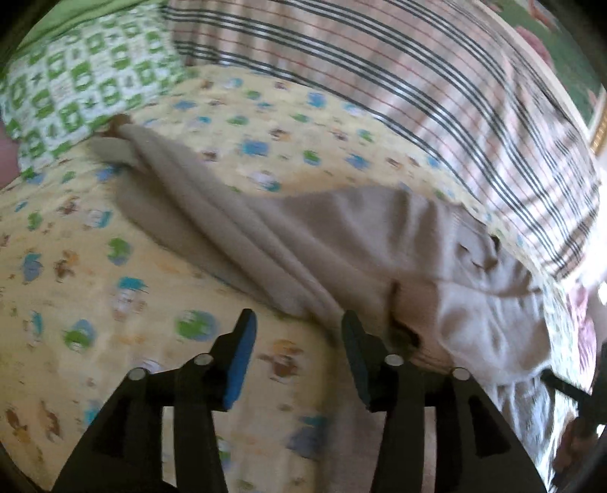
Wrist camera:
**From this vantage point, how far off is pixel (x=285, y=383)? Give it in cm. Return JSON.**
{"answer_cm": 13.6}

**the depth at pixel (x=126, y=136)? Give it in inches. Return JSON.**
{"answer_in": 7.2}

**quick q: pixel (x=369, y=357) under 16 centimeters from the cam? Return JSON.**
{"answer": true}

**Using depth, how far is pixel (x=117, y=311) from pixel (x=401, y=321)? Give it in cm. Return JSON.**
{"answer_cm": 20.6}

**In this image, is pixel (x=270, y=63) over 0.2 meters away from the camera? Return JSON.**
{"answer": true}

